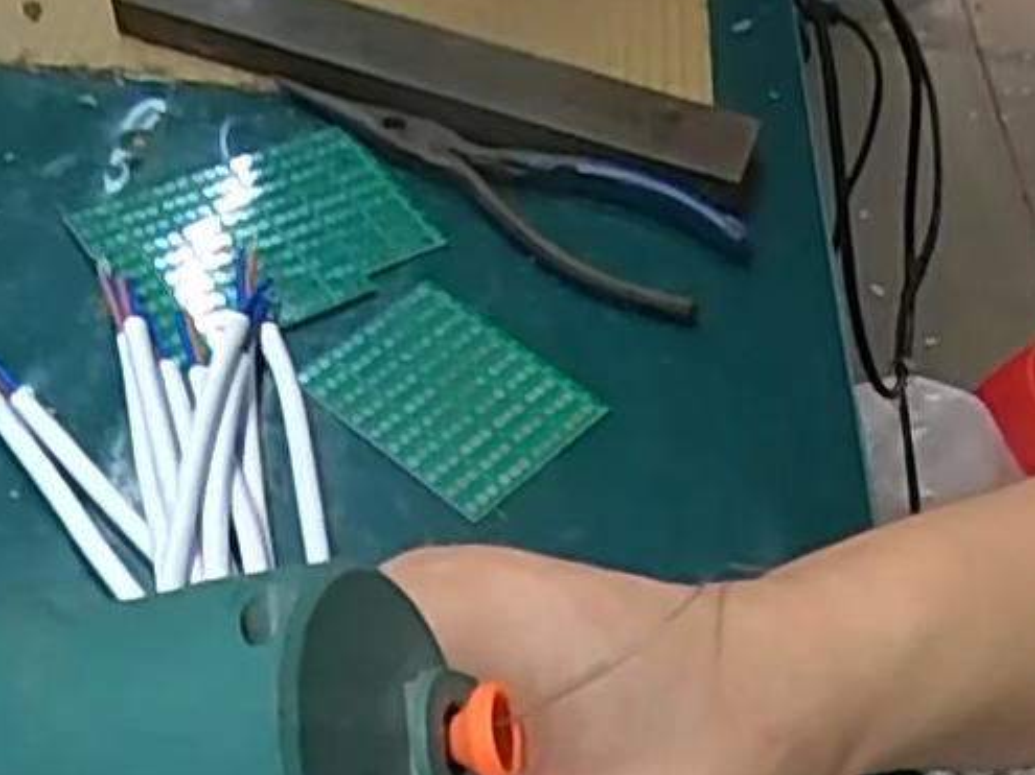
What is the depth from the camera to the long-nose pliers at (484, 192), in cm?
41.0
